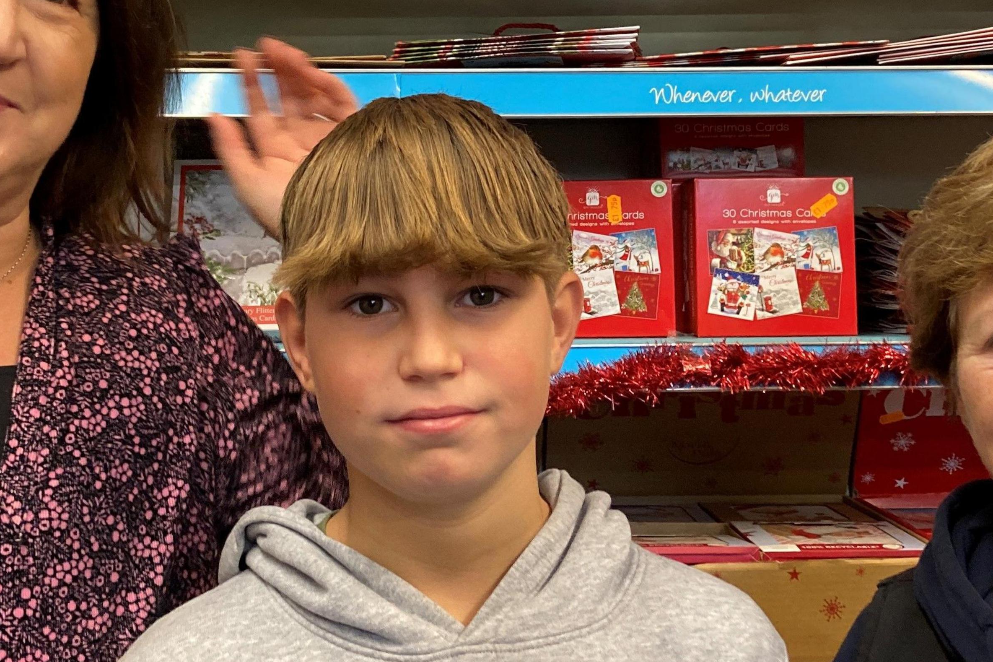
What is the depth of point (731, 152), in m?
2.260
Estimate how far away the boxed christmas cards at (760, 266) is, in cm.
210.4
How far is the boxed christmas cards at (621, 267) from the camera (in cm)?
211.3
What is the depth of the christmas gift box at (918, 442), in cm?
251.8
